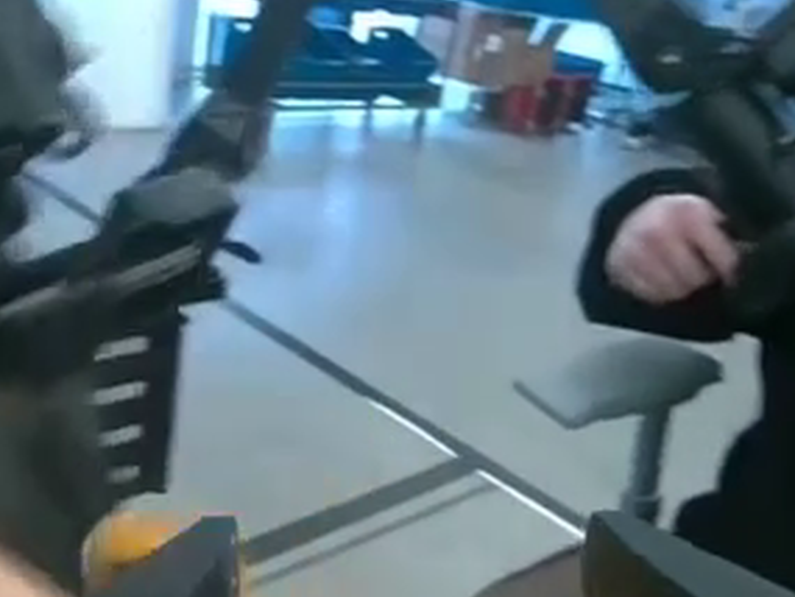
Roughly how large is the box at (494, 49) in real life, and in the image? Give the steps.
Real size: about 84.6 cm
Opposite edges: (420, 36), (554, 60)
Apparent size = sqrt((554 - 420)^2 + (60 - 36)^2) = 136 px
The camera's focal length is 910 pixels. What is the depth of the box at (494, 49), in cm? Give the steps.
Depth = focal length * real size / apparent size = 910 * 84.6 / 136 = 566.1 cm
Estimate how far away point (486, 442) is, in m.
2.42
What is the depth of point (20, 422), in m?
0.23
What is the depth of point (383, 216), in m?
4.20
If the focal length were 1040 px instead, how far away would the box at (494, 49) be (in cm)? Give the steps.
Depth = focal length * real size / apparent size = 1040 * 84.6 / 136 = 646.9 cm
